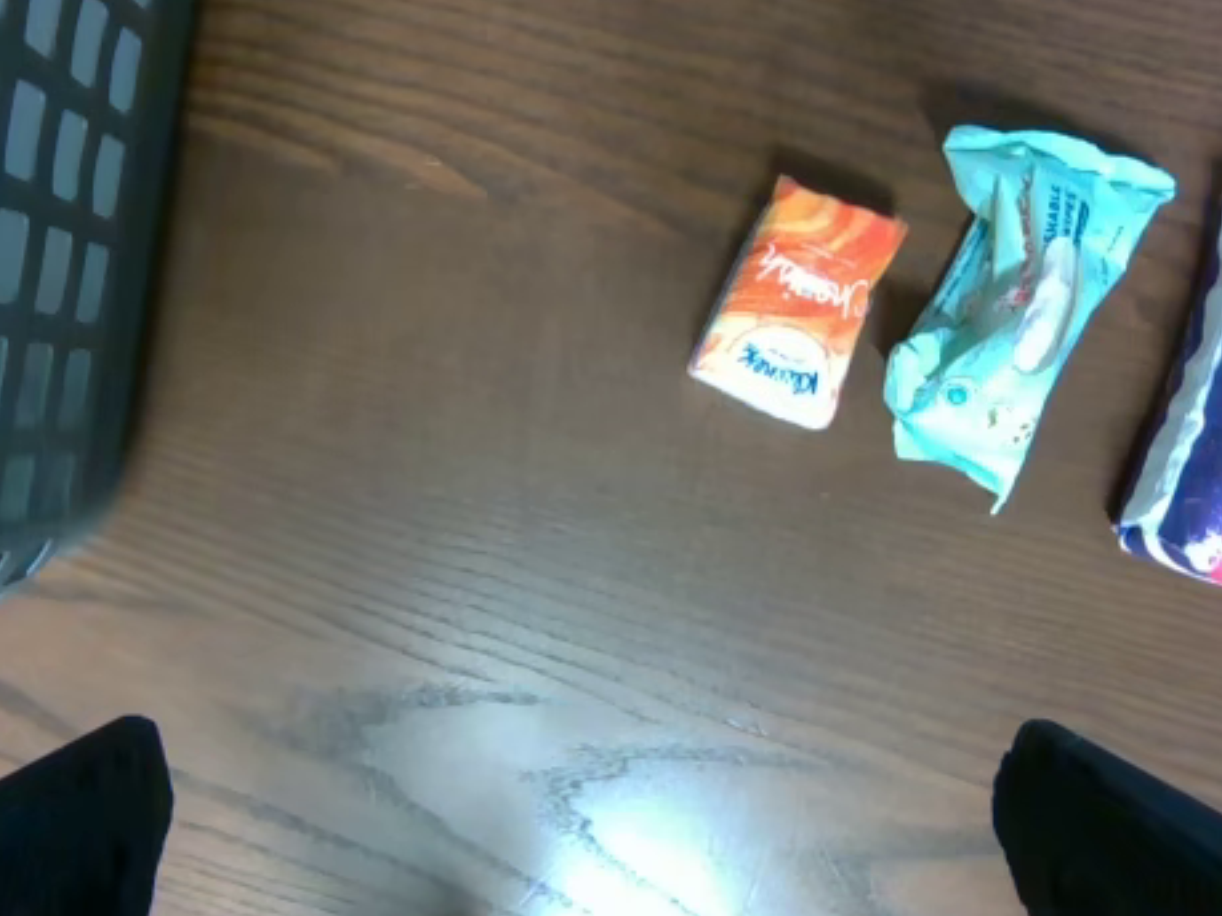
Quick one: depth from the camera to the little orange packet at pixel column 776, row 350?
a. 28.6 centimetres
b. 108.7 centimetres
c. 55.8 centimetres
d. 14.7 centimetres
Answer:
a.
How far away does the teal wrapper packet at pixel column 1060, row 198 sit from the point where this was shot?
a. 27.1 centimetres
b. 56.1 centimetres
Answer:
a.
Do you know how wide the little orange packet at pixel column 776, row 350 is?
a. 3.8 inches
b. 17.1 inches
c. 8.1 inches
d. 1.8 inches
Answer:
d.
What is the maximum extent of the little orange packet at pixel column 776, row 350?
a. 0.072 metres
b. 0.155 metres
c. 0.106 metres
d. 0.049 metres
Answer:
a.
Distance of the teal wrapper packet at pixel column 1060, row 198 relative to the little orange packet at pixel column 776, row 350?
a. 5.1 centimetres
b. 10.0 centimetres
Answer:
b.
